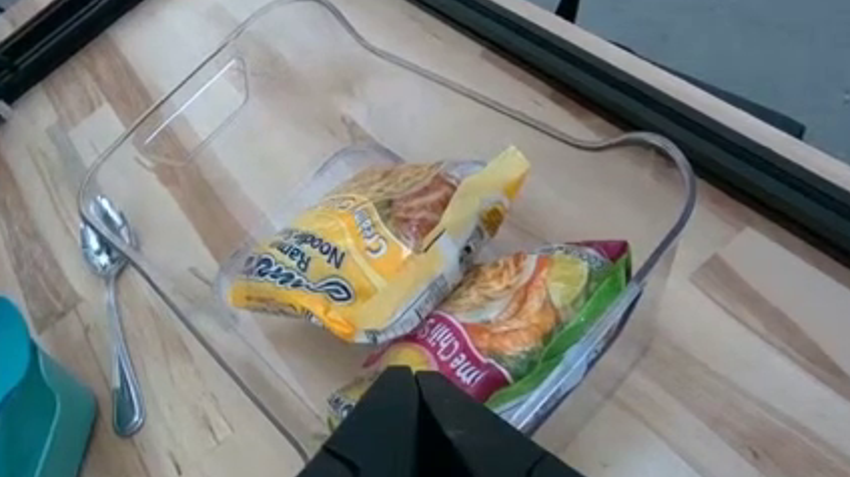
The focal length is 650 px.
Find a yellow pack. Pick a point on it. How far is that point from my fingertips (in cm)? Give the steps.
Where the fingertips would meet: at (417, 395), depth ≈ 10.9 cm
Yellow pack: at (357, 269), depth ≈ 27.4 cm
Forward = object depth - fingertip depth = 27.4 - 10.9 = 16.5 cm
Right of the fingertips ≈ -0.9 cm
Down from the fingertips ≈ -2.5 cm
Distance = √(forward² + right² + down²) = √(16.5² + (-0.9)² + (-2.5)²) = 16.7 cm
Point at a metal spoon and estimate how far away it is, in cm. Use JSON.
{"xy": [103, 259], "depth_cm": 44.6}
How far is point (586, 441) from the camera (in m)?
0.287
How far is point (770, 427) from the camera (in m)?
0.264
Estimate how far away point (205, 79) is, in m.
0.526
